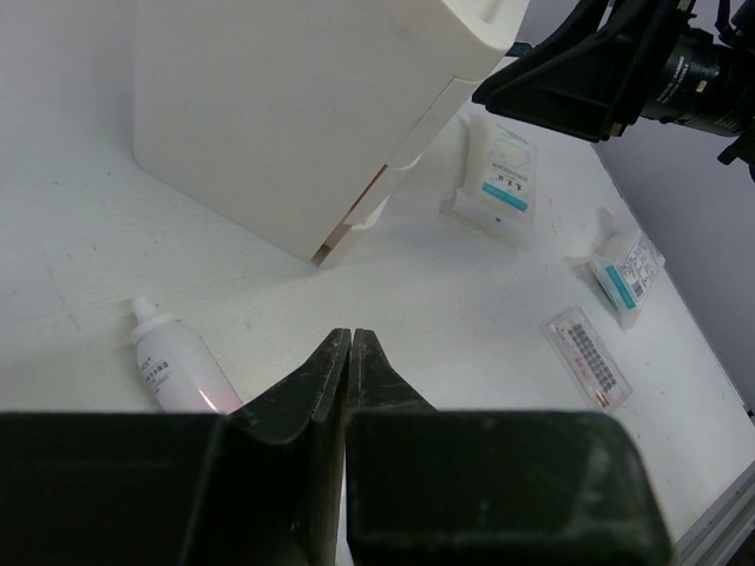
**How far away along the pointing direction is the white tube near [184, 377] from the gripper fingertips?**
Roughly 6.2 centimeters

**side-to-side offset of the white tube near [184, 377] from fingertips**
11.5 centimeters left

